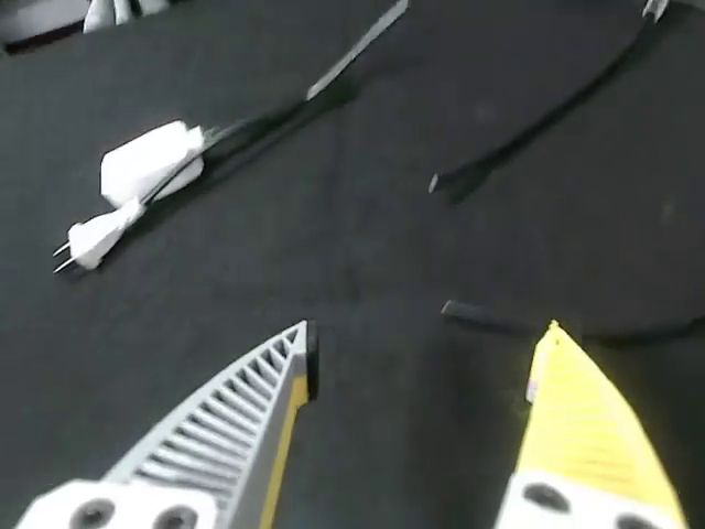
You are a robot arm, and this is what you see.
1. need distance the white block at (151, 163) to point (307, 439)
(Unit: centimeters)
roughly 16.5cm
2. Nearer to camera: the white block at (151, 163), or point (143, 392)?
Point (143, 392), I think.
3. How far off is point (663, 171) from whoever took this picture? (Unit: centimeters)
Depth: 18.0cm.
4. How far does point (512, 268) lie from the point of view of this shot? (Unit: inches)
Roughly 7.0in.
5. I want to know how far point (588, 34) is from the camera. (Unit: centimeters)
Around 23.1cm.
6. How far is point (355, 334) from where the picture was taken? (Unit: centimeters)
Approximately 18.3cm.
